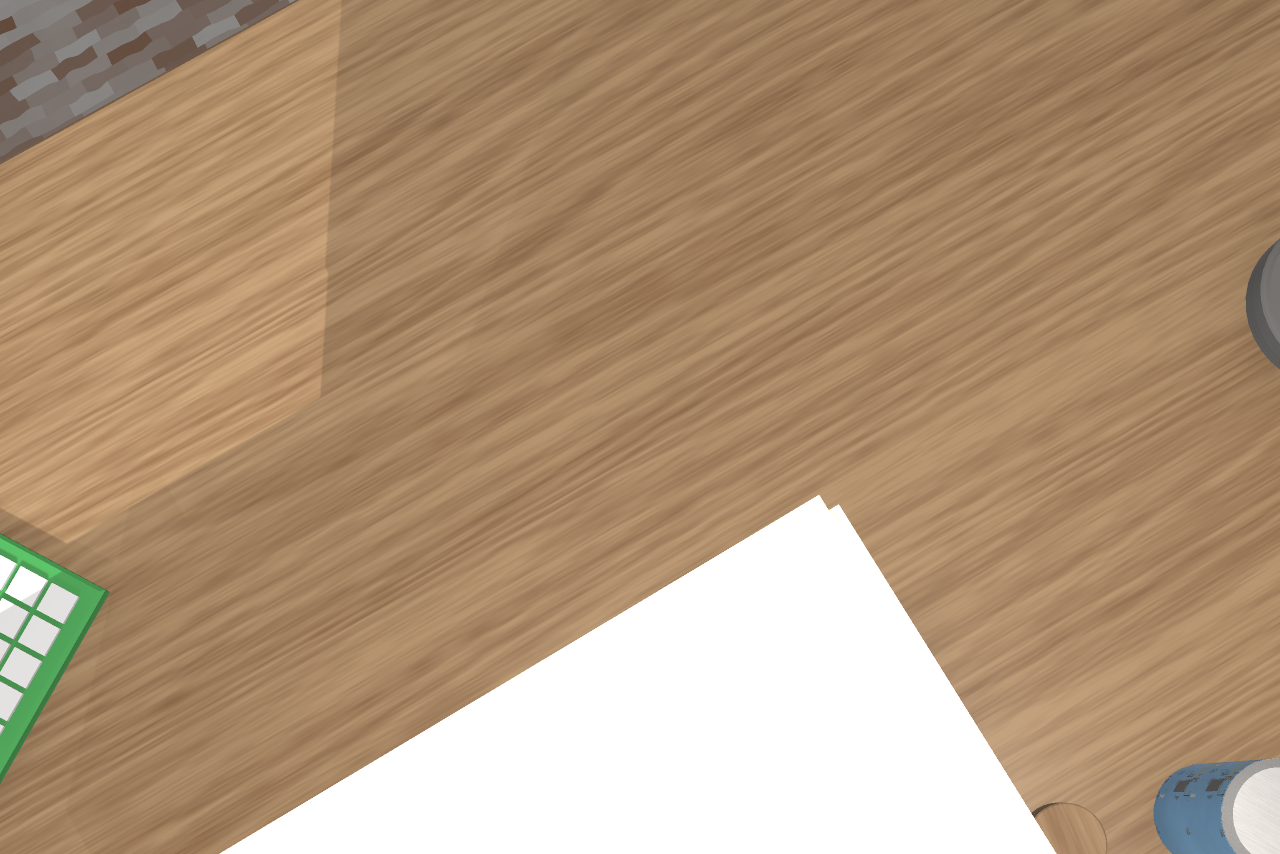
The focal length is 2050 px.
Distance of pixel x=770, y=18 from the lens?
A) 227 centimetres
B) 115 centimetres
C) 446 centimetres
D) 59 centimetres
Answer: B) 115 centimetres
pixel x=621, y=706 further than 40 centimetres from cam
A) Yes
B) No
Answer: A) Yes
Checking: how far is pixel x=39, y=669 from my camera right now?
A) 777 centimetres
B) 208 centimetres
C) 107 centimetres
D) 402 centimetres
Answer: C) 107 centimetres
Give me the range from the camera to pixel x=1167, y=241.
A) 845 centimetres
B) 432 centimetres
C) 113 centimetres
D) 221 centimetres
Answer: C) 113 centimetres
Give me the direct distance from pixel x=1167, y=241 to pixel x=39, y=669.
A) 273 centimetres
B) 558 centimetres
C) 65 centimetres
D) 133 centimetres
Answer: C) 65 centimetres
Find the depth of pixel x=977, y=302.
A) 113 centimetres
B) 202 centimetres
Answer: A) 113 centimetres
depth from camera for pixel x=32, y=165
A) 114 centimetres
B) 443 centimetres
C) 58 centimetres
D) 224 centimetres
Answer: A) 114 centimetres
